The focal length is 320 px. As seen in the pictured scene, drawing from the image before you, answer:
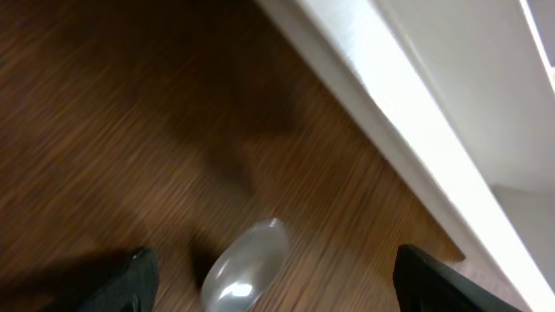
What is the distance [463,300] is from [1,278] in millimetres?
108

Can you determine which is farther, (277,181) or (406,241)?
(406,241)

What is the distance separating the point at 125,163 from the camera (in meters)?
0.10

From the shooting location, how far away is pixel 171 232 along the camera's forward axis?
104mm

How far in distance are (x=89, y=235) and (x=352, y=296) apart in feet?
0.38

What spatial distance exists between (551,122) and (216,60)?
0.565 ft

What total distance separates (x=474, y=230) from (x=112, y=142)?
121 mm

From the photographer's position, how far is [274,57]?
0.399 feet

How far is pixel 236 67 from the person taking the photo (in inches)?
4.46

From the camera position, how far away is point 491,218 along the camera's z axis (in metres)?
0.12

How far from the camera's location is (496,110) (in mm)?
170

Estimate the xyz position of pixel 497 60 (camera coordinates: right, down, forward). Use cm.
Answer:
(10.3, -4.5, 14.8)

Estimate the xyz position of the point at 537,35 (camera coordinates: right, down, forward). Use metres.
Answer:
(0.112, -0.052, 0.136)

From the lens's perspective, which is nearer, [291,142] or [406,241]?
[291,142]

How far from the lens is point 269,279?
0.12m

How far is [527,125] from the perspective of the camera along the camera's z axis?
170 mm

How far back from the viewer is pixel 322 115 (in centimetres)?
13.6

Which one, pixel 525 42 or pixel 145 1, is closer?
pixel 145 1

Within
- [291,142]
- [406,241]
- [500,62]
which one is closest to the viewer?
[291,142]

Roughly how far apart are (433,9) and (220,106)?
10.6 cm

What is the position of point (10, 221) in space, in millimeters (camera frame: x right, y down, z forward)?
(-68, 17, 81)

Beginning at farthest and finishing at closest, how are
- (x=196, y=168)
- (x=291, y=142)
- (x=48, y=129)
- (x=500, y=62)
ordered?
(x=500, y=62)
(x=291, y=142)
(x=196, y=168)
(x=48, y=129)

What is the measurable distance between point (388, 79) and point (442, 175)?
37 mm
